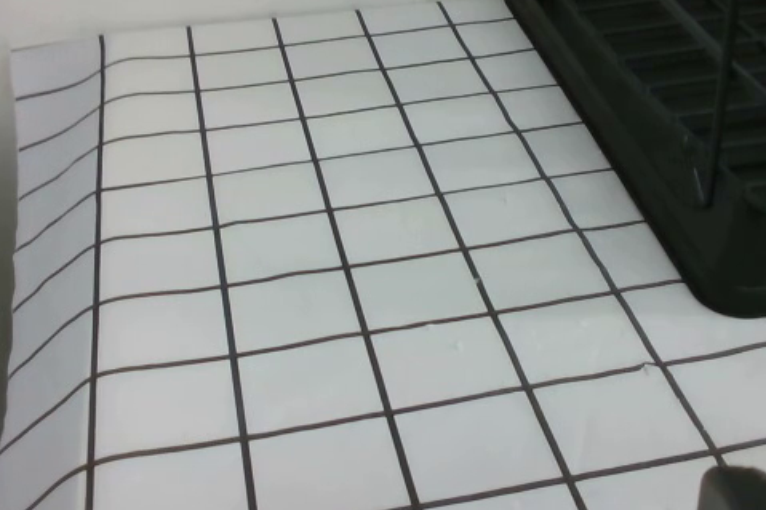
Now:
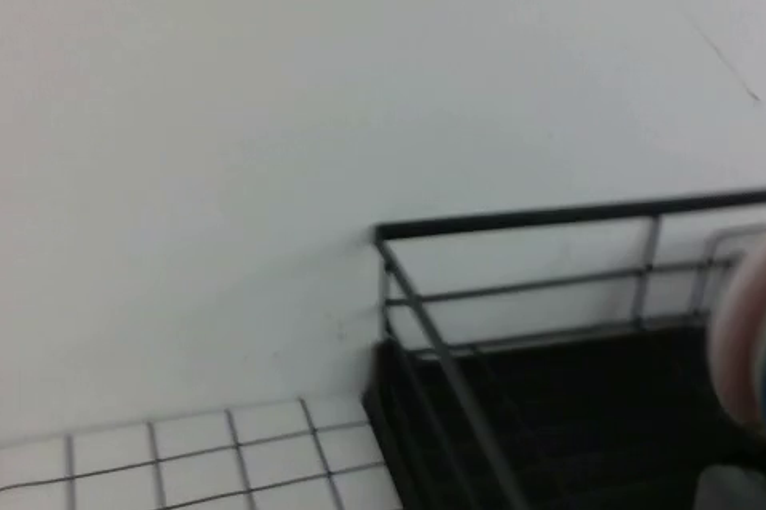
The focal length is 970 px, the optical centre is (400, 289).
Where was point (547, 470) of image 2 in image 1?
[725, 41]
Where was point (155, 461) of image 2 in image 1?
[281, 45]
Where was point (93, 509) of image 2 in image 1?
[218, 78]
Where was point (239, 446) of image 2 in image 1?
[370, 36]
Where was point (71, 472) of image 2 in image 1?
[192, 51]
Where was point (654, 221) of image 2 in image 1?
out of view
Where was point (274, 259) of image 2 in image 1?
out of view
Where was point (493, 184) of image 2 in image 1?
out of view
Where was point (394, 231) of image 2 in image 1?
out of view
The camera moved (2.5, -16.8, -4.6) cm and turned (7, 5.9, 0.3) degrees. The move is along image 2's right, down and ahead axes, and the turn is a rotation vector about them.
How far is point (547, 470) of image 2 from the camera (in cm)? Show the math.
Same point in image 1: (725, 41)
Lens distortion: small
Corrected for the turn = (725, 41) rotated by (-7, -5.9, -0.3) degrees = (610, 168)
Parallax in y = 168 − 470 = -302 px
Pixels from centre = 168 − 289 = -121 px
Depth = (focal length × move down − pixels from centre × move ahead) ÷ parallax = (970 × (-16.8) − (-121) × (-4.6)) ÷ (-302) = (-16296 − 556.6) ÷ (-302) = -16852.6 ÷ (-302) = 55.8 cm
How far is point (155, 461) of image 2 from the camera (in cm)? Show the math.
Same point in image 1: (281, 45)
Lens distortion: small
Corrected for the turn = (281, 45) rotated by (-7, -5.9, -0.3) degrees = (181, 166)
Parallax in y = 166 − 461 = -295 px
Pixels from centre = 166 − 289 = -123 px
Depth = (focal length × move down − pixels from centre × move ahead) ÷ parallax = (970 × (-16.8) − (-123) × (-4.6)) ÷ (-295) = (-16296 − 565.8) ÷ (-295) = -16861.8 ÷ (-295) = 57.2 cm
